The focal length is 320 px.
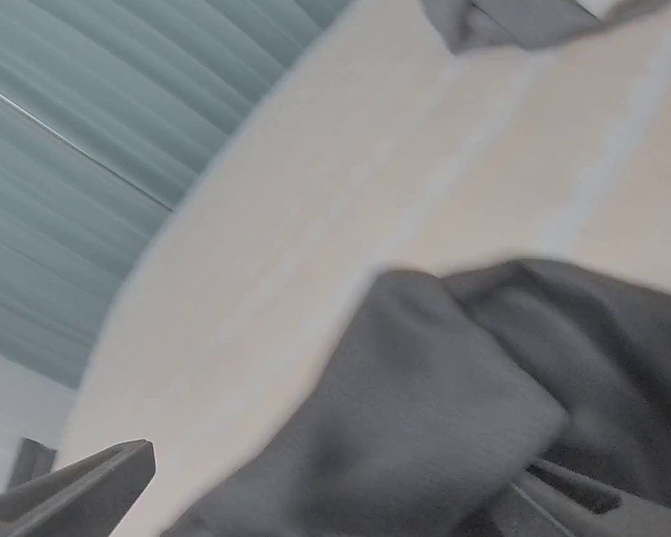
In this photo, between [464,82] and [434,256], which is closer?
[434,256]

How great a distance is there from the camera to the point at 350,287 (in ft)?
0.627

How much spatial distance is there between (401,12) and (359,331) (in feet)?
1.737

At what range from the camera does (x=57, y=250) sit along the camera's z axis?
1288mm

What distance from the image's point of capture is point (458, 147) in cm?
18.7

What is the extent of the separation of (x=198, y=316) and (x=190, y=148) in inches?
45.88

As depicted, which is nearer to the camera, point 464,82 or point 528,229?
point 528,229

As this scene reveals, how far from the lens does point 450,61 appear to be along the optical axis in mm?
246

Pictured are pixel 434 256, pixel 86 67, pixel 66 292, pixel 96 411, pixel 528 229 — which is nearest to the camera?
pixel 528 229

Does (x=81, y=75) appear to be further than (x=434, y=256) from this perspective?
Yes

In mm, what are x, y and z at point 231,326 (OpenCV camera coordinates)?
(-91, 51, 273)

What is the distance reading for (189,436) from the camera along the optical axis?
0.225 m

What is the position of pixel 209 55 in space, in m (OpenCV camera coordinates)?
(-0.468, -0.841, 1.083)

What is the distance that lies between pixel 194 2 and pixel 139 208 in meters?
0.908

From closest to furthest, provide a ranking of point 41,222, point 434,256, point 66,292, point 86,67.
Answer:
point 434,256 < point 86,67 < point 41,222 < point 66,292

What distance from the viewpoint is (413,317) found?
4.88 inches

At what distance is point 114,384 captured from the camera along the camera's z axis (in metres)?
0.495

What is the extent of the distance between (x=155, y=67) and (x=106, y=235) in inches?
32.02

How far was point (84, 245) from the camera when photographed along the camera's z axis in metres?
1.324

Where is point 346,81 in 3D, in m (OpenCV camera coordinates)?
(0.020, -0.258, 0.419)

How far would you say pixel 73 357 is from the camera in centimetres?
166.1

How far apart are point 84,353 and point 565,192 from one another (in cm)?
236.8

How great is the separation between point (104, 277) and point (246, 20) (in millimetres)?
1402
